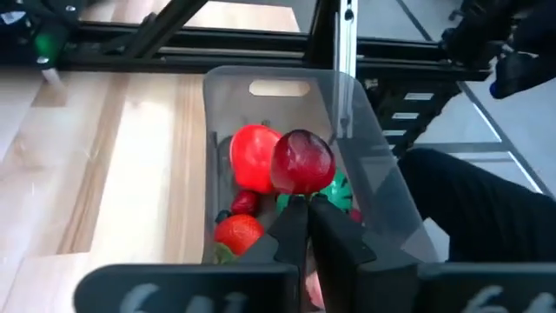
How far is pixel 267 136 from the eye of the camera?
8.94 inches

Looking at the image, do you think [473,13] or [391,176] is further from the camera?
[473,13]

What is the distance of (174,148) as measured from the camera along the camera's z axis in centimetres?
27.8

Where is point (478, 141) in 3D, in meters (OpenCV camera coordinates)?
(1.145, -0.104, 1.618)

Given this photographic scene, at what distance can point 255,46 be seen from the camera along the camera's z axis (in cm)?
38.0

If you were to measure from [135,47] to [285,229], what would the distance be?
1.066ft

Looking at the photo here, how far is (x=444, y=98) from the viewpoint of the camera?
1.424 ft

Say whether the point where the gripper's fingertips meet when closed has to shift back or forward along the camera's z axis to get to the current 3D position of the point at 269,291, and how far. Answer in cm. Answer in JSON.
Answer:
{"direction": "back", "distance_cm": 7.3}

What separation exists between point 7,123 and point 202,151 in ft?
0.609

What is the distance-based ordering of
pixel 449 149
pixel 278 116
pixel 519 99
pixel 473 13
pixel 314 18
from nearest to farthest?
pixel 278 116
pixel 314 18
pixel 473 13
pixel 449 149
pixel 519 99

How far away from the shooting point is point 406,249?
0.574ft

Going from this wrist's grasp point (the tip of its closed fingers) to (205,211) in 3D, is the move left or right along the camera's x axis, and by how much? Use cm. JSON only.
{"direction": "left", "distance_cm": 7.6}

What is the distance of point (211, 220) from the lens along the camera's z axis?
9.42 inches

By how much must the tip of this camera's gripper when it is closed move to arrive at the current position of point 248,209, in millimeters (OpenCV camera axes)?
(-36, 21, 117)

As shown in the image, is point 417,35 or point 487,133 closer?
point 487,133

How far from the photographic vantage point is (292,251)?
0.210 feet

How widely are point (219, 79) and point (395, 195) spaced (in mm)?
167

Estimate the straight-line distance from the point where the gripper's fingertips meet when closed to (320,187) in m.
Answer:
0.010

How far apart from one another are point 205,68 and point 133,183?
0.168 meters

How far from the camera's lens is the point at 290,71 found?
9.90 inches

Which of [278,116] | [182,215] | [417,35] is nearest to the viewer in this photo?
[182,215]

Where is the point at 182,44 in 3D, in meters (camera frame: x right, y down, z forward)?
(-0.123, -0.144, 0.353)

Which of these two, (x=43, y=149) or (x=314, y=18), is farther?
(x=314, y=18)

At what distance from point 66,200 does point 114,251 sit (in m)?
0.065

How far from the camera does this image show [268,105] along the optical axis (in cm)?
27.7

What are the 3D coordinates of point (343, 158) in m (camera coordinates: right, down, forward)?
(0.065, -0.001, 0.292)

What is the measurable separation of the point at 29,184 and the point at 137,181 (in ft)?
0.280
